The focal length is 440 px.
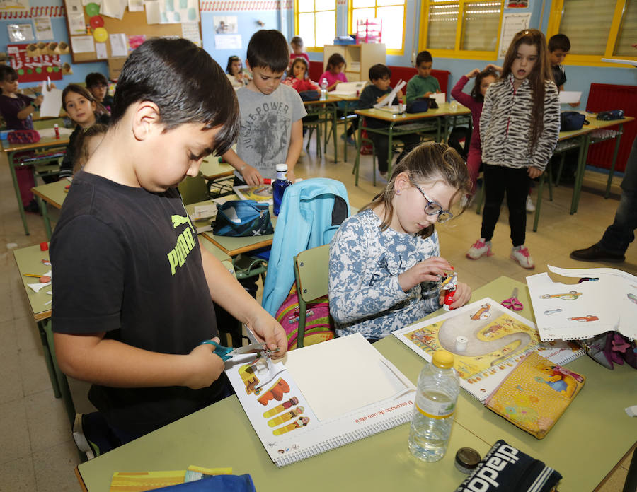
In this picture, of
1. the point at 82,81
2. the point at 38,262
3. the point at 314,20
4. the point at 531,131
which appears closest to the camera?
the point at 38,262

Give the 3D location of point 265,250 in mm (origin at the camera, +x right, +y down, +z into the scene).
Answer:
(-270, 23, 2221)

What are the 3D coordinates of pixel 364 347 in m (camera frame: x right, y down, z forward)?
(0.12, 0.27, 1.17)

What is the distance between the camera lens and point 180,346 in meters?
0.96

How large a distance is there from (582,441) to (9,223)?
191 inches

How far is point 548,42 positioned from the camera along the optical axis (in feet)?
15.7

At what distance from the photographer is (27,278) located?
179 cm

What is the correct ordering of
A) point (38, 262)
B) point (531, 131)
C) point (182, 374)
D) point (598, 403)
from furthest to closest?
point (531, 131) → point (38, 262) → point (598, 403) → point (182, 374)

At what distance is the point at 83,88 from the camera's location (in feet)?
10.8

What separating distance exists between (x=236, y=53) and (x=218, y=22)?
663 millimetres

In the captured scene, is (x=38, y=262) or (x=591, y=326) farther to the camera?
(x=38, y=262)

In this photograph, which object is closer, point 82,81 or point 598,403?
point 598,403

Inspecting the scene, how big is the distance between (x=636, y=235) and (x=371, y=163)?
3.11 meters

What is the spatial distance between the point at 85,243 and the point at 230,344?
173 centimetres

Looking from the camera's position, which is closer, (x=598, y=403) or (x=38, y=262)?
(x=598, y=403)

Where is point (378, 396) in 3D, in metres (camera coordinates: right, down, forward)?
(0.14, 0.34, 1.00)

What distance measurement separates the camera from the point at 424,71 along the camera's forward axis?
5.70 metres

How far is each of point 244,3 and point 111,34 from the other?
2891 mm

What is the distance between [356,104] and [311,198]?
5.01 meters

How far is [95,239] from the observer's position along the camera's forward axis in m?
0.70

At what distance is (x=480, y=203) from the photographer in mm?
4332

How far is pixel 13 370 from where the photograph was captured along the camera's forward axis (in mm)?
2318

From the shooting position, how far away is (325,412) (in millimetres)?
953
